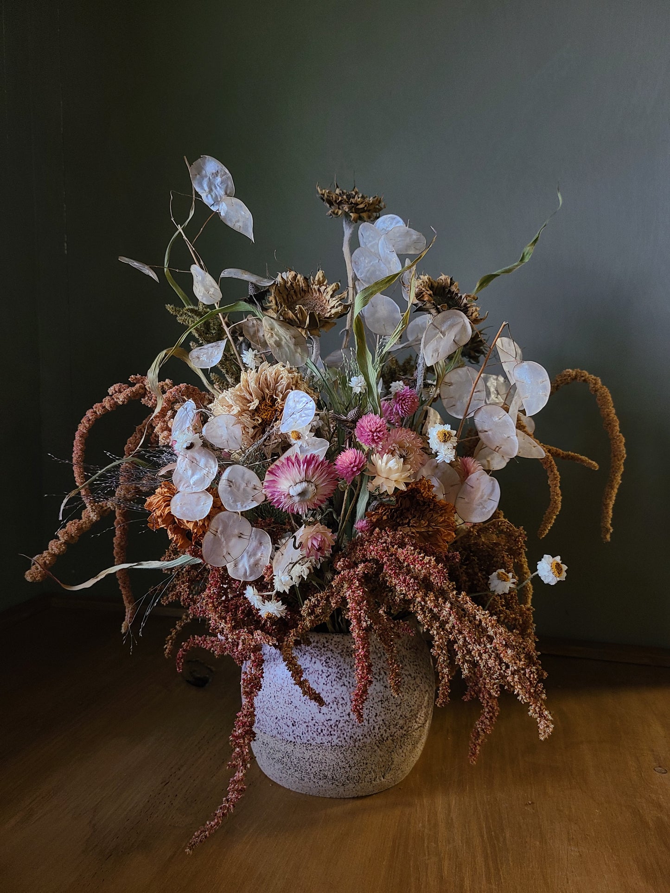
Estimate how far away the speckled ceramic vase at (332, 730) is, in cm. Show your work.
Edges: (254, 714), (432, 714)
Physical span ≈ 21.6 cm
Span in pixels = 432 - 254 = 178 px
Focal length ≈ 630 px
Distance = focal length * physical span / span in pixels = 630 * 21.6 / 178 = 76.4 cm
